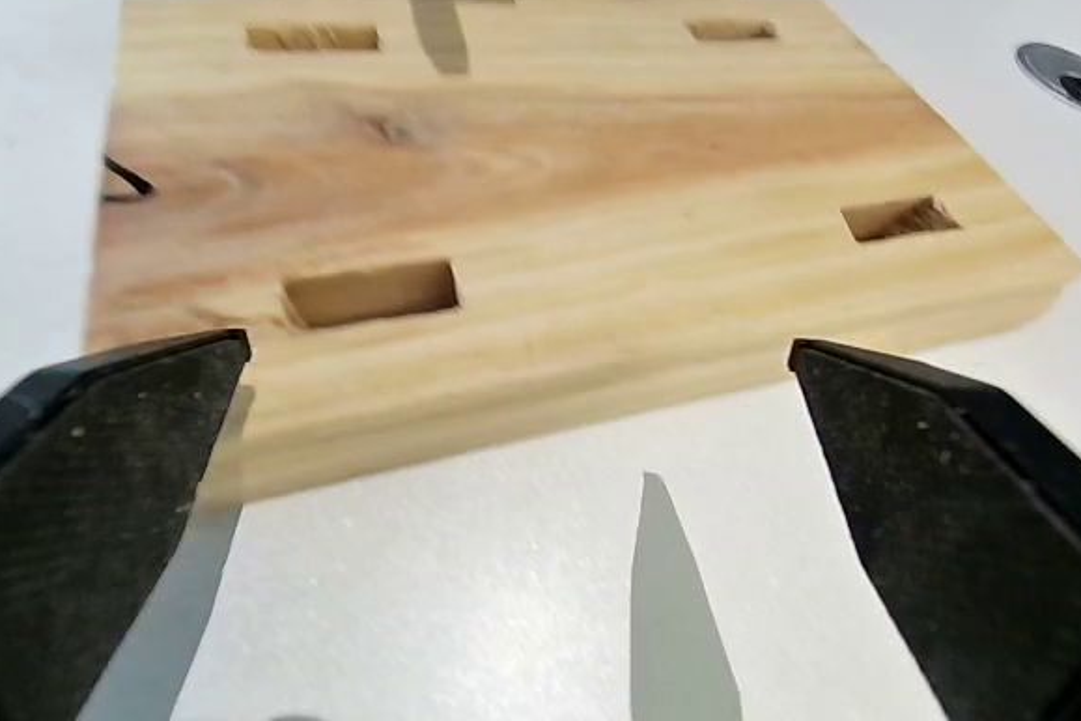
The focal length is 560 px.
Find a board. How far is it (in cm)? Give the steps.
Pixel: (482, 225)
Edges: (98, 249), (1060, 239)
Size in the image = √((1060 - 98)² + (249 - 239)²) = 962 px
Physical size ≈ 24.3 cm
Distance = focal length · physical size / size in the image = 560 · 24.3 / 962 = 14.1 cm
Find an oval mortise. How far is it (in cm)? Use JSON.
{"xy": [710, 28], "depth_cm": 20.3}
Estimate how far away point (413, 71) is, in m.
0.164
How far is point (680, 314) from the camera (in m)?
0.126
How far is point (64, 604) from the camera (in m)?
0.061
